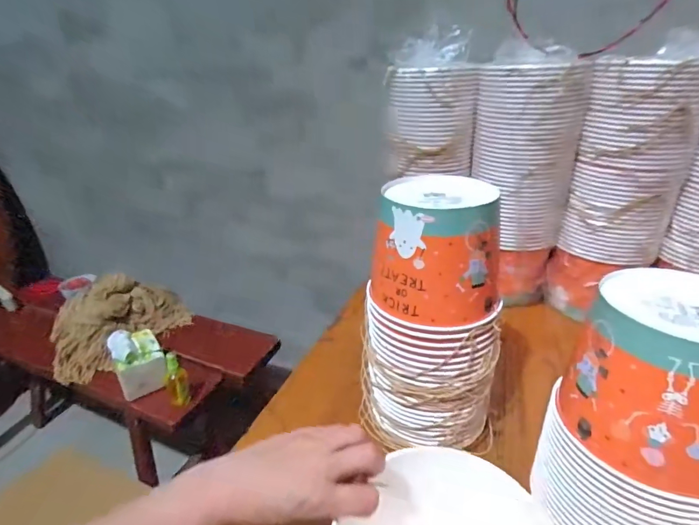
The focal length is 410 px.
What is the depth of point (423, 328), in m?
0.442
